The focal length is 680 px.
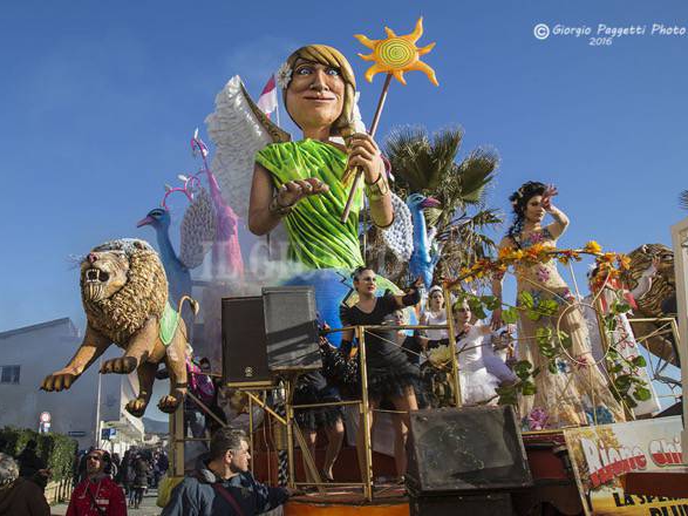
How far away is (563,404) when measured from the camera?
16.1 feet

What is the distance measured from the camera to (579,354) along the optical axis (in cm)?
517

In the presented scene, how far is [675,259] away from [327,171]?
195 inches

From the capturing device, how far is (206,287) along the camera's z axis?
28.0 ft

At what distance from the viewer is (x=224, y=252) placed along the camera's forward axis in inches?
338

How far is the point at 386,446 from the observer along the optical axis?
587 centimetres

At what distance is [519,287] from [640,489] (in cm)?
312

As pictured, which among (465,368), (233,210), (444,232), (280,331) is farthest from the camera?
(444,232)

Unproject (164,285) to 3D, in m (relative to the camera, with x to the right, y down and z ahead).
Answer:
(-1.81, 0.28, 6.87)

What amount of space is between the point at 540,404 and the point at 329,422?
5.43 feet

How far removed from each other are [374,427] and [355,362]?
74 cm

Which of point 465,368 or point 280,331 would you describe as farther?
point 465,368

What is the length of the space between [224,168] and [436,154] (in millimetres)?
5981

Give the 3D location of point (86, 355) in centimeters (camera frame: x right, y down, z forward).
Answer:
(-245, 93, 644)

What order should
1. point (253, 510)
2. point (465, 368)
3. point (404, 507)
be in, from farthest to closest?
point (465, 368) → point (404, 507) → point (253, 510)

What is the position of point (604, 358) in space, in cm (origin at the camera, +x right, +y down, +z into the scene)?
(174, 67, 463)

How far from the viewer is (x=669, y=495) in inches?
99.1

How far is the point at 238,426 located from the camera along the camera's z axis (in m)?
7.30

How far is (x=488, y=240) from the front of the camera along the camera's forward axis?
13.9 m

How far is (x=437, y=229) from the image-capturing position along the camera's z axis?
44.3 feet

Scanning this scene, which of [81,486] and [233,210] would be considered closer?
[81,486]

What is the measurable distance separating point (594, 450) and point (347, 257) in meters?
3.82

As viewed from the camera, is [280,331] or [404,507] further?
[280,331]
